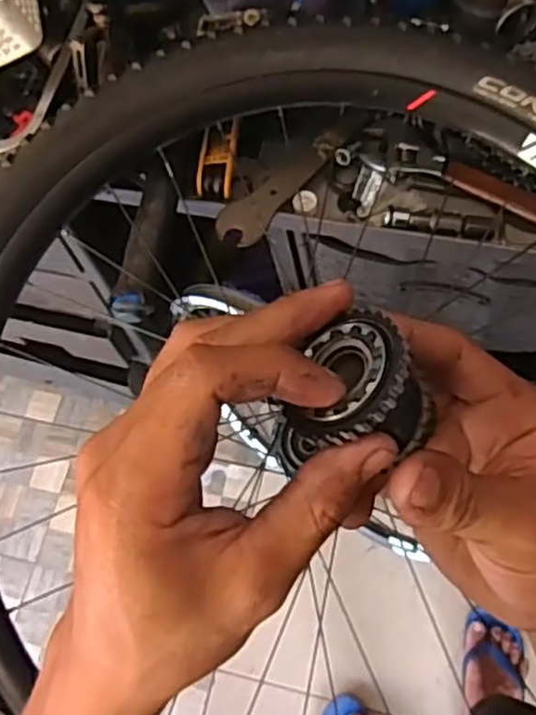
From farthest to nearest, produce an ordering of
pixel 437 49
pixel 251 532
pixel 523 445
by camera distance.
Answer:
pixel 437 49
pixel 523 445
pixel 251 532

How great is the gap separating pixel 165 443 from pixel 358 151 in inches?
21.36

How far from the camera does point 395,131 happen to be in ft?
2.294

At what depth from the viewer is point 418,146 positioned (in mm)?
689

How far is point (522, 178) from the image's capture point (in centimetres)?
65.1

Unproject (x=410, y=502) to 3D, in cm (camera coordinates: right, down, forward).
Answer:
(4.7, 4.7, 24.1)

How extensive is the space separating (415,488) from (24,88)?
2.083 feet

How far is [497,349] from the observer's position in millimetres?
850

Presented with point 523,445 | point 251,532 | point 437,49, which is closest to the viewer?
point 251,532

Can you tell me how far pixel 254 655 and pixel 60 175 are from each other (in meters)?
0.996

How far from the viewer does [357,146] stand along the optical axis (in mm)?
692

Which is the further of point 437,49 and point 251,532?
point 437,49

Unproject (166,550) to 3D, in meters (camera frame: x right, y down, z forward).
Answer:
(-0.030, 0.057, 0.227)

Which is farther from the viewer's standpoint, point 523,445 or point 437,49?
point 437,49

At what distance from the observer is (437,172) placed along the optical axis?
0.674m

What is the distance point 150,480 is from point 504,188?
1.784ft

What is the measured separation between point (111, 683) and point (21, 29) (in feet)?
1.795

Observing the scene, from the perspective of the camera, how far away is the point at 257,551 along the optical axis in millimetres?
237

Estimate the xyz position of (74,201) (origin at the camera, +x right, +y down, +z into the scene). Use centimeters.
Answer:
(-17.0, -14.0, 64.2)

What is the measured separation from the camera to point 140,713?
260mm

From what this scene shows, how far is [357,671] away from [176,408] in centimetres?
124.6

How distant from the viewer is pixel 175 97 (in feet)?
2.019
